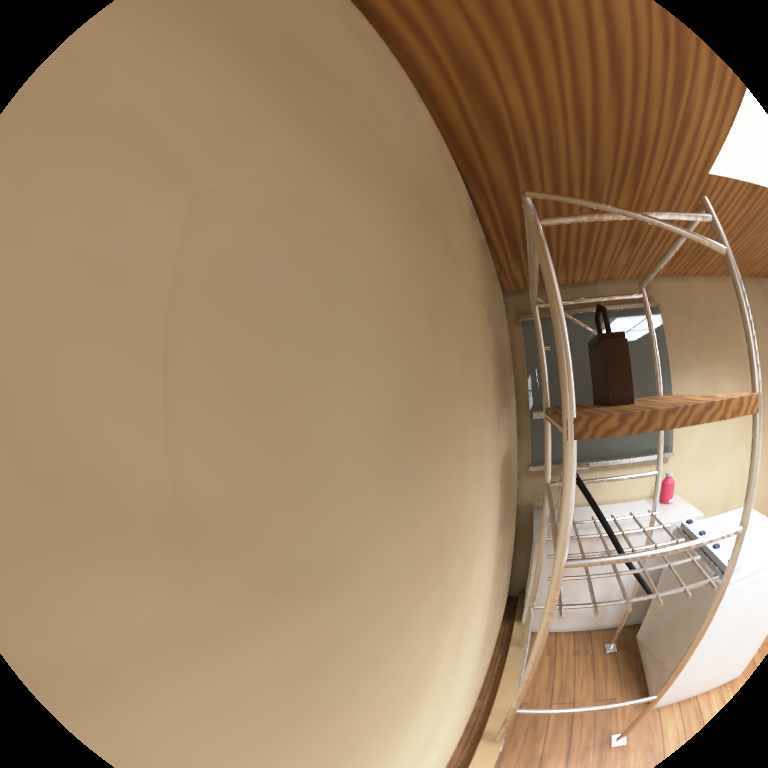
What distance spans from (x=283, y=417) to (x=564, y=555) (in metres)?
0.767

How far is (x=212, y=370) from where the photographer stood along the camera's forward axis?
0.067 metres

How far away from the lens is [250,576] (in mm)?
66

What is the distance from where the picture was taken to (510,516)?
1152 mm

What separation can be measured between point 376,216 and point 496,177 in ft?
3.302

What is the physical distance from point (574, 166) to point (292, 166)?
1.155 m

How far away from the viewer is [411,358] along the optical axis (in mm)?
189

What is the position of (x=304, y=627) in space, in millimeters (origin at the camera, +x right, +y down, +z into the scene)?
(-31, 94, 78)

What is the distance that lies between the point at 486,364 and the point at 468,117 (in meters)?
0.742

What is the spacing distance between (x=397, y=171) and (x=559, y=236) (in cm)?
140.8

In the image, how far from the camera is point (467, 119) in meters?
0.546

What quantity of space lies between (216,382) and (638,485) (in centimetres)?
241.7

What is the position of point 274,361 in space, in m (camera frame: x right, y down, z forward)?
(-0.036, -0.007, 0.087)

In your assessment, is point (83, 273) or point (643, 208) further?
point (643, 208)

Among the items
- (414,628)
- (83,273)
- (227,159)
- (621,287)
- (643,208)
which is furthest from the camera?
(621,287)

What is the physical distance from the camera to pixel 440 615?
0.705ft

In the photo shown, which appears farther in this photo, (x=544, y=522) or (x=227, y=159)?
(x=544, y=522)

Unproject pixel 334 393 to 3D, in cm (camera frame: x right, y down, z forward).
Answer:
(-2.0, 0.4, 11.4)

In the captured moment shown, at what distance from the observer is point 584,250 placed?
122.1 cm

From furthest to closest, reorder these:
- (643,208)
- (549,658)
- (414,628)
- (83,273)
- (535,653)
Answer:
1. (549,658)
2. (643,208)
3. (535,653)
4. (414,628)
5. (83,273)

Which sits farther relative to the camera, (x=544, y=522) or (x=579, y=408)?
(x=544, y=522)

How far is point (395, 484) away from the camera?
0.504 feet

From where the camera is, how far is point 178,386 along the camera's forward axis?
57 mm
